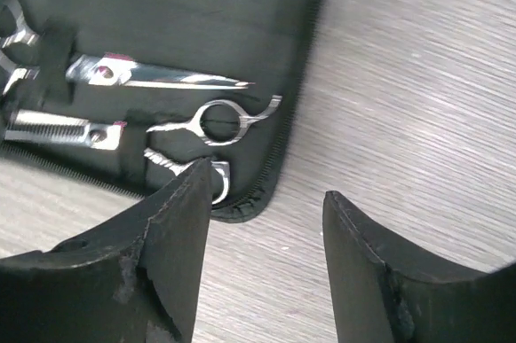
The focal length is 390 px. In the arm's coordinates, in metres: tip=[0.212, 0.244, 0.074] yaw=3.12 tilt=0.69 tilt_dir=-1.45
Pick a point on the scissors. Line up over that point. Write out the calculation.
Scissors: pixel (246, 120)
Going straight down, the gripper lands at: (279, 162)
Error right in the image: about -0.017 m
Error up in the image: about 0.023 m
Image right, in the arm's axes = (cos(yaw), sin(yaw)) = (cos(3.12), sin(3.12)) = (-1.000, 0.022)
Image up, in the arm's axes = (-sin(yaw), cos(yaw)) = (-0.022, -1.000)
Move = error right * image right + error up * image up = -0.017 * (-1.000, 0.022) + 0.023 * (-0.022, -1.000) = (0.016, -0.023) m
Target = tip + move = (0.212, 0.244) + (0.016, -0.023) = (0.228, 0.221) m
Distance to move = sqrt(0.016^2 + (-0.023)^2) = 0.028 m
Lined up before moving (within 0.02 m)? 0.028 >= 0.02, so no
